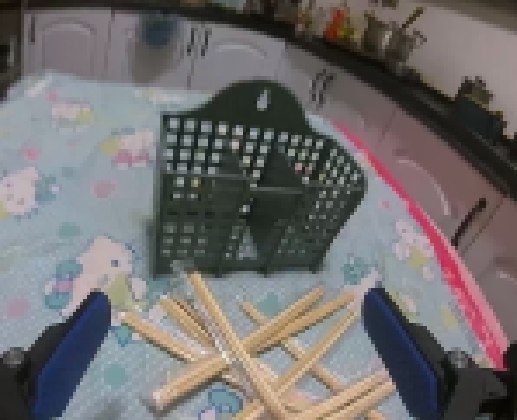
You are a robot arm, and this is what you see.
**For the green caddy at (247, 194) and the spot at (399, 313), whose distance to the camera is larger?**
green caddy at (247, 194)

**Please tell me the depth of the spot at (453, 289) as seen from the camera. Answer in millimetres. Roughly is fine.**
368

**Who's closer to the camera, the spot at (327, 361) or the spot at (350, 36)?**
spot at (327, 361)

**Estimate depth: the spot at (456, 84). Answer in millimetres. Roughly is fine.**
1050

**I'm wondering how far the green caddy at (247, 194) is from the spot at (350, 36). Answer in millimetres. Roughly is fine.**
1712

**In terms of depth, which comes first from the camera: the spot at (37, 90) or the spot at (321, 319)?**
spot at (321, 319)

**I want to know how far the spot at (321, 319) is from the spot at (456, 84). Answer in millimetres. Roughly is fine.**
1297

